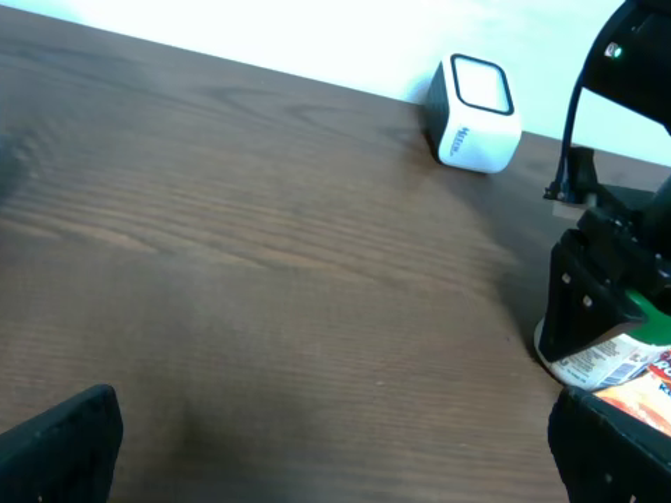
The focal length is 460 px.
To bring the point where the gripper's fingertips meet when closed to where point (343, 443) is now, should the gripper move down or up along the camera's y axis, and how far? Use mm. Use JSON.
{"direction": "down", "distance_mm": 69}

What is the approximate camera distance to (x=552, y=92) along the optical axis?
62.4cm

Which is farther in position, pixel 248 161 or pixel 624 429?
pixel 248 161

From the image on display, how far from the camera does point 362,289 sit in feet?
1.084

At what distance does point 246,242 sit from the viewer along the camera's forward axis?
33.4cm

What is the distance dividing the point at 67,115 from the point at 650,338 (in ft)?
1.524

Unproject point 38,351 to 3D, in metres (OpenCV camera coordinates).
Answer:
(-0.154, 0.052, 0.232)

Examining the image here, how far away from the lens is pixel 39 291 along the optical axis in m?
0.257

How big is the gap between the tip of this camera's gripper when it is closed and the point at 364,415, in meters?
0.174

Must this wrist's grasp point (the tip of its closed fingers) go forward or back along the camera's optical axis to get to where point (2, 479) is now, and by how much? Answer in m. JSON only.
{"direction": "back", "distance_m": 0.029}

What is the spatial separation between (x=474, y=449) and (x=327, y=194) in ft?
0.776

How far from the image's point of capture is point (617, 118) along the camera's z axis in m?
0.655

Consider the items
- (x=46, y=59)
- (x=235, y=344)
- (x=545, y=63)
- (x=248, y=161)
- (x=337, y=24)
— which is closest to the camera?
(x=235, y=344)

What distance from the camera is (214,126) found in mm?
439

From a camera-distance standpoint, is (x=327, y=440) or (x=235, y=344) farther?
(x=235, y=344)

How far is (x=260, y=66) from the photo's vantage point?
0.573 metres

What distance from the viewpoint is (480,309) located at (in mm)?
350

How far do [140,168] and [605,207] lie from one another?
1.109ft

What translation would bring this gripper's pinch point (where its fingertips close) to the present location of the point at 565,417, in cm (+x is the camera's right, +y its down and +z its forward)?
(4.7, -0.1, -0.5)

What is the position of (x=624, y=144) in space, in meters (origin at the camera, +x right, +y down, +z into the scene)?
(0.436, -0.162, 0.685)

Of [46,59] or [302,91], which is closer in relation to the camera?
[46,59]

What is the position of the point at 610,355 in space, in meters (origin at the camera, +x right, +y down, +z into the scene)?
(0.169, 0.064, 0.278)

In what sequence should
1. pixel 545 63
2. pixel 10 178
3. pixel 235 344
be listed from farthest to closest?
pixel 545 63 > pixel 10 178 > pixel 235 344

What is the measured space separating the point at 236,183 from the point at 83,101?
0.555 ft

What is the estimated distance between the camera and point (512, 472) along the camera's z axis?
0.256m

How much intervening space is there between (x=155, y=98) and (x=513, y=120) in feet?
1.223

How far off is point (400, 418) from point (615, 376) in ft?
0.472
